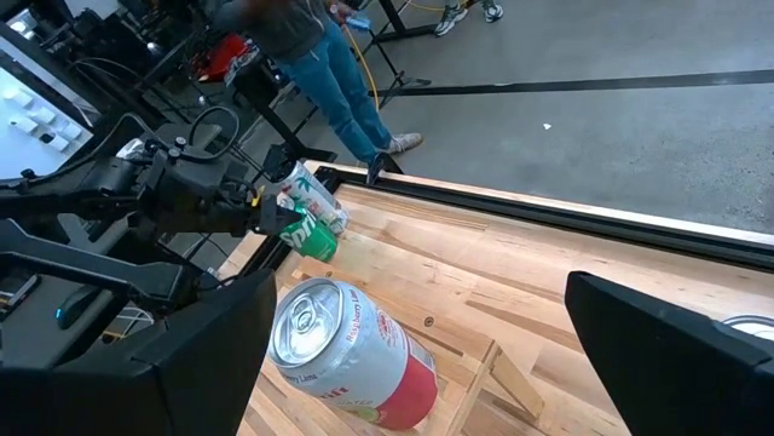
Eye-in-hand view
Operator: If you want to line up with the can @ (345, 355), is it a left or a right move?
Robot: Left.
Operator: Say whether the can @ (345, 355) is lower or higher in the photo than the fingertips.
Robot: Lower.
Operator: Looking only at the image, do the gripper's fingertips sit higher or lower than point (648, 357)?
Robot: Higher.
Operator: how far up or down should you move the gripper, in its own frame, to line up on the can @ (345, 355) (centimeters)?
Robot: Down 8.5 centimetres.
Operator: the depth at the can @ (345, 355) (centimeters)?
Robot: 20.7 centimetres.
